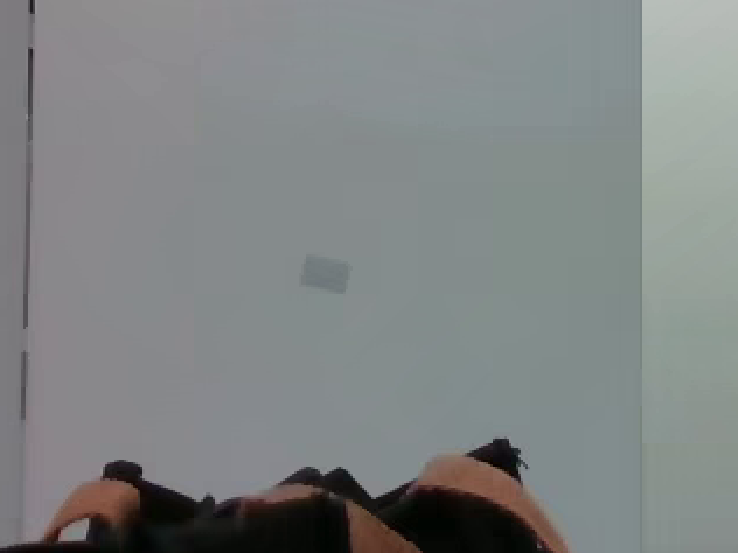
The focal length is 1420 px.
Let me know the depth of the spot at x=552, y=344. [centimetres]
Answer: 81.5 cm.
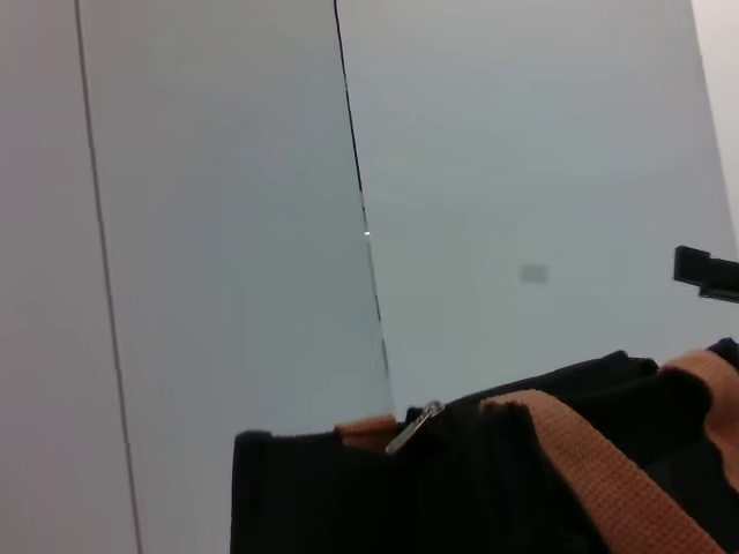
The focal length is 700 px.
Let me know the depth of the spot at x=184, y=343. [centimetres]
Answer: 65.6 cm.
